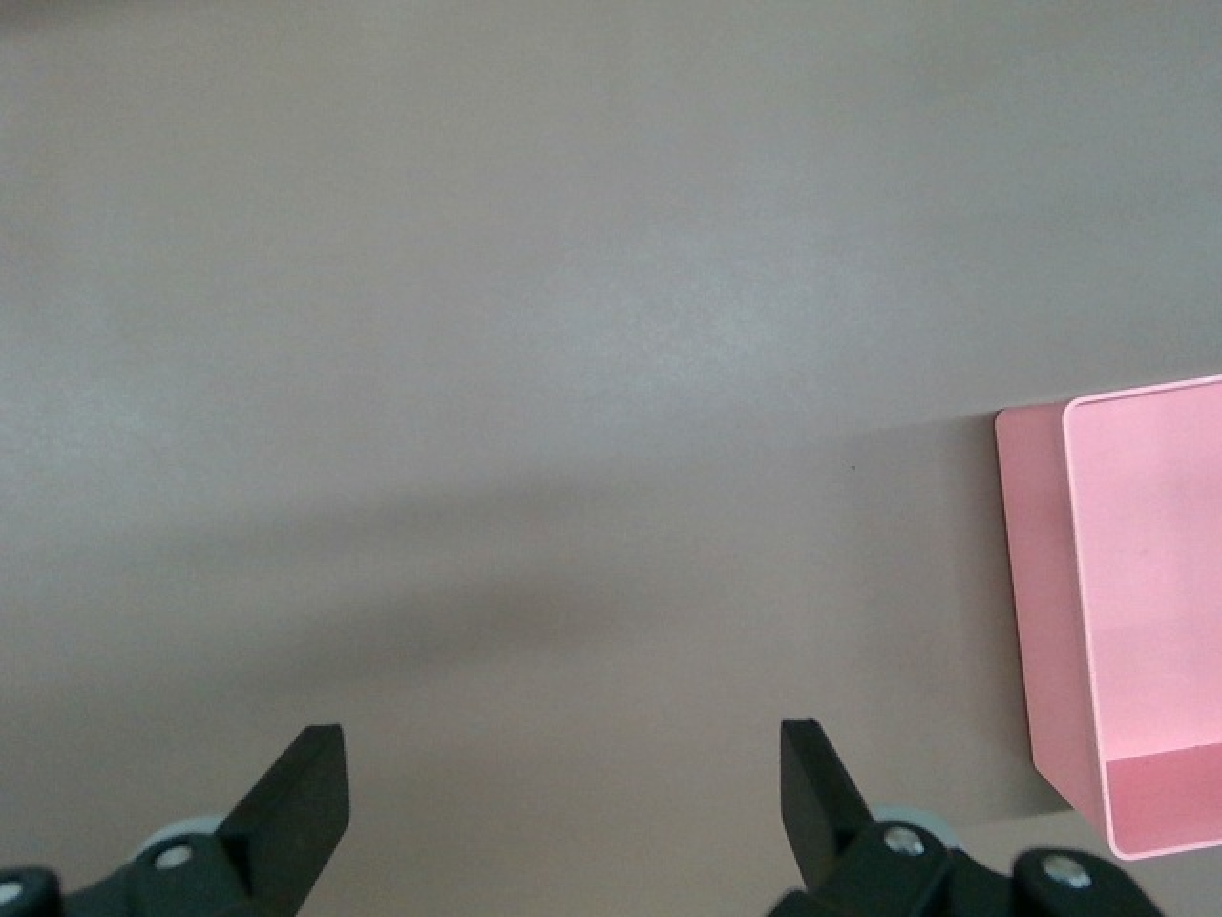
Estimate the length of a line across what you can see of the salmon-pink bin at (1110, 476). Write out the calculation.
Physical span ≈ 32.5 cm
Edge pixels: (1109, 392), (1109, 841)
Span in the image = 841 − 392 = 449 px
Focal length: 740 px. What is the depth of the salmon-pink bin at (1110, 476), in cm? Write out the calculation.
Distance from the camera = focal length × physical span / span in the image = 740 × 32.5 / 449 = 53.6 cm
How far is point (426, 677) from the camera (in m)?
0.58
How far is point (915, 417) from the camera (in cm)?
57.1
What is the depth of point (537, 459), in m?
0.56
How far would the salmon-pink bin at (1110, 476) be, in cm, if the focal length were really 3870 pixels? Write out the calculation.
Distance from the camera = focal length × physical span / span in the image = 3870 × 32.5 / 449 = 280.1 cm
